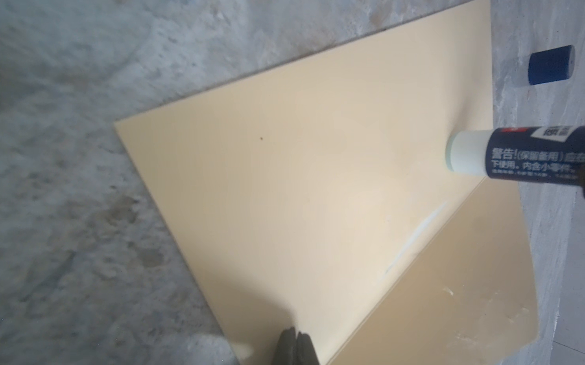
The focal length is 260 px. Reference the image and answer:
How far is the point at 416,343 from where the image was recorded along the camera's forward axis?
12.0cm

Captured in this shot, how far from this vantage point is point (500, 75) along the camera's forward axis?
199mm

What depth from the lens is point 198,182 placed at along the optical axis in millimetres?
73

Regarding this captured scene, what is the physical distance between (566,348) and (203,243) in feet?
2.389

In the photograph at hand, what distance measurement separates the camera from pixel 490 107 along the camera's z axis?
0.627ft

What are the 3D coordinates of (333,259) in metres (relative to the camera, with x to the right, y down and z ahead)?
(0.016, 0.030, 0.106)

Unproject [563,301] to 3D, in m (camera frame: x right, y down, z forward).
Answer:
(0.511, 0.210, 0.492)

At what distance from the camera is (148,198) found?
0.217ft

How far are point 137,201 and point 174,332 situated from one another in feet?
0.117

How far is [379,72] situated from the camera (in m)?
0.114

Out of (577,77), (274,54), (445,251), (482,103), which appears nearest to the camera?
(274,54)

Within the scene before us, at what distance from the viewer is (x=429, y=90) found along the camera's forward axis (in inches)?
5.45

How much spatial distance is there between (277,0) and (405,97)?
0.074 m

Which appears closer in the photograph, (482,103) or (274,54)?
(274,54)

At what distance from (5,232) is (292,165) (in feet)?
0.232

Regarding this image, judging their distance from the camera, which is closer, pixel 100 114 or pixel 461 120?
pixel 100 114

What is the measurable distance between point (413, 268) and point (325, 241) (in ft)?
0.229

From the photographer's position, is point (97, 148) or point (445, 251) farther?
point (445, 251)

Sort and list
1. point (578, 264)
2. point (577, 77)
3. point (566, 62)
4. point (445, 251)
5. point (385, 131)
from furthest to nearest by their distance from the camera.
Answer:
1. point (578, 264)
2. point (577, 77)
3. point (566, 62)
4. point (445, 251)
5. point (385, 131)

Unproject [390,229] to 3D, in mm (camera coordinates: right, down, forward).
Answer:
(48, 22, 128)

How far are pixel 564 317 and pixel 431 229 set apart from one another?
23.05 inches

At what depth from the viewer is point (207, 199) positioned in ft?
0.245

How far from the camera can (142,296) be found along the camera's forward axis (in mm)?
67
